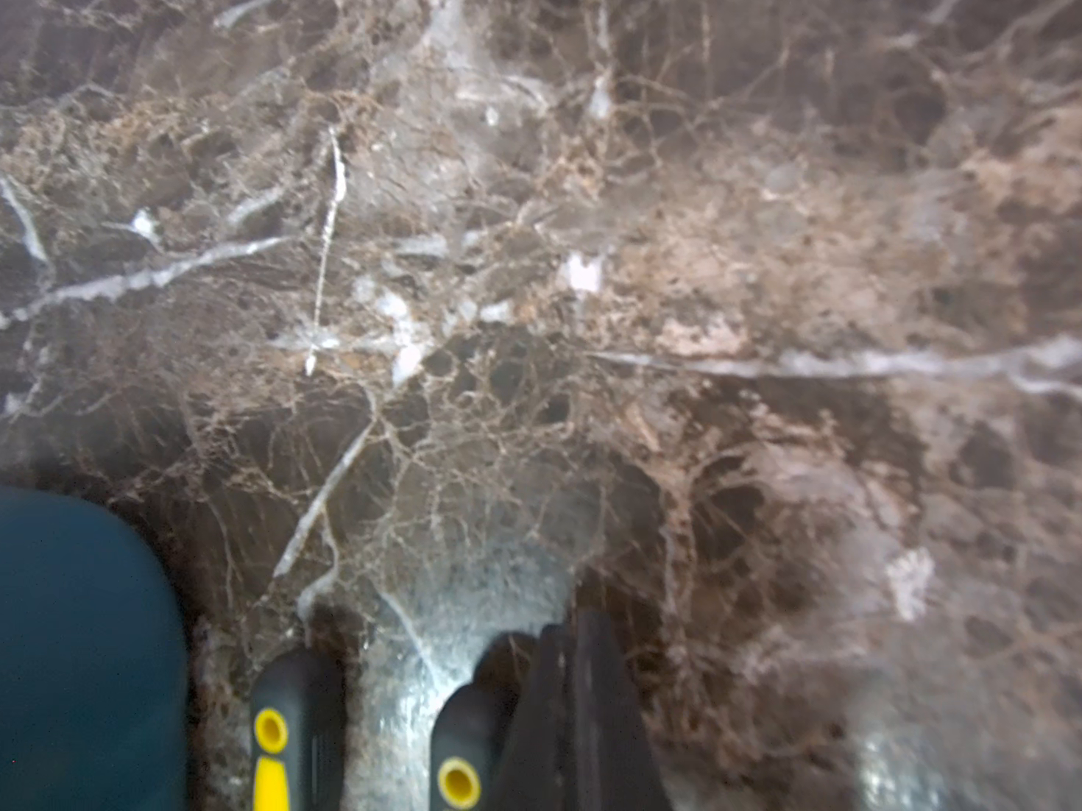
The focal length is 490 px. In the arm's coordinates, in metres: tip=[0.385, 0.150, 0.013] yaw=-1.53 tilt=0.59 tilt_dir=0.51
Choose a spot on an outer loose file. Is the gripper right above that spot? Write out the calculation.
Outer loose file: at (462, 753)
Going straight down, the gripper lands at: (570, 640)
Error right in the image ~ -0.017 m
Error up in the image ~ -0.014 m
Image right, in the arm's axes = (cos(yaw), sin(yaw)) = (cos(-1.53), sin(-1.53)) = (0.041, -0.999)
Image up, in the arm's axes = (-sin(yaw), cos(yaw)) = (0.999, 0.041)
Move = error right * image right + error up * image up = -0.017 * (0.041, -0.999) + (-0.014) * (0.999, 0.041) = (-0.015, 0.016) m
Target = tip + move = (0.385, 0.150) + (-0.015, 0.016) = (0.370, 0.166) m
Distance to move = sqrt((-0.015)**2 + 0.016**2) = 0.022 m
Lined up (within 0.02 m)? 0.022 >= 0.02, so no
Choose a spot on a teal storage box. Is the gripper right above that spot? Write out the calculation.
Teal storage box: at (12, 654)
Going straight down, the gripper lands at: (570, 640)
Error right in the image ~ -0.091 m
Error up in the image ~ 0.003 m
Image right, in the arm's axes = (cos(yaw), sin(yaw)) = (cos(-1.53), sin(-1.53)) = (0.041, -0.999)
Image up, in the arm's axes = (-sin(yaw), cos(yaw)) = (0.999, 0.041)
Move = error right * image right + error up * image up = -0.091 * (0.041, -0.999) + 0.003 * (0.999, 0.041) = (-0.001, 0.091) m
Target = tip + move = (0.385, 0.150) + (-0.001, 0.091) = (0.384, 0.241) m
Distance to move = sqrt((-0.001)**2 + 0.091**2) = 0.091 m
Lined up (within 0.02 m)? 0.091 >= 0.02, so no
